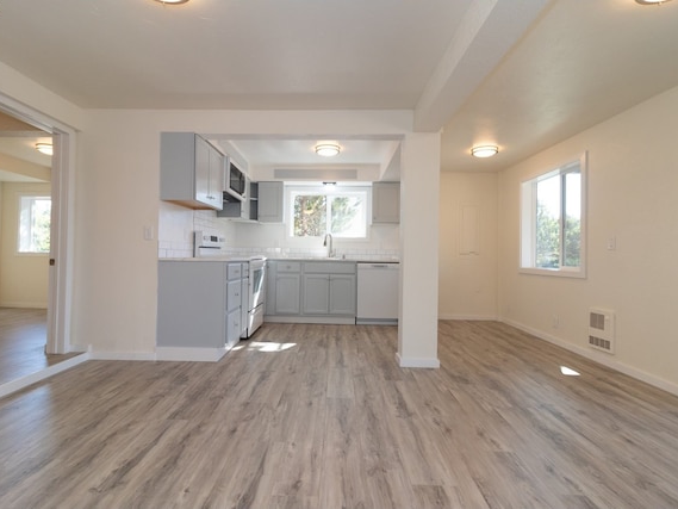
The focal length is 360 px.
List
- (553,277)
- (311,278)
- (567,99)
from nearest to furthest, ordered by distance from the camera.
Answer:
1. (567,99)
2. (553,277)
3. (311,278)

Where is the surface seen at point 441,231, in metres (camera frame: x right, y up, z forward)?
(1.55, 0.35, 5.52)

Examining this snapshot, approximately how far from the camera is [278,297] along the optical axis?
501 centimetres

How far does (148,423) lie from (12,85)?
2534 millimetres

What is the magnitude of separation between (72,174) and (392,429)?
3346 millimetres

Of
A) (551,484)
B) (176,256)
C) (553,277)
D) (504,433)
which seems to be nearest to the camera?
(551,484)

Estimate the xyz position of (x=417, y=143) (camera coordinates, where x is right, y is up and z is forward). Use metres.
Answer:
(0.69, 0.98, 3.19)

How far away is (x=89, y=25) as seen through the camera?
6.51 feet

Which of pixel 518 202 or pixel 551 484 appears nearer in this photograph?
pixel 551 484

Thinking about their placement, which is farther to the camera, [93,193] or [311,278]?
[311,278]

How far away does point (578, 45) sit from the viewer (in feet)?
7.16

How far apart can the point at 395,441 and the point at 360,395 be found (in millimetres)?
643

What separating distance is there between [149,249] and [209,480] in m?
2.28

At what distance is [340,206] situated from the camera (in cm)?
589

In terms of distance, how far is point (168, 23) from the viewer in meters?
1.97

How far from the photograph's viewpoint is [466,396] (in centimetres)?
250

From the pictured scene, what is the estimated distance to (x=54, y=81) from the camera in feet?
8.70

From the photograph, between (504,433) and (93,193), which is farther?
(93,193)

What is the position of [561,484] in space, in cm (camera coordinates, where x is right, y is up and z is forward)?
(94, -97, 155)

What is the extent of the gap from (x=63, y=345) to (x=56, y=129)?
1.87 metres

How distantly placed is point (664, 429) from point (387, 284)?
10.3ft

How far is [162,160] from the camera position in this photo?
318 centimetres

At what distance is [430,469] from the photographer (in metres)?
1.62
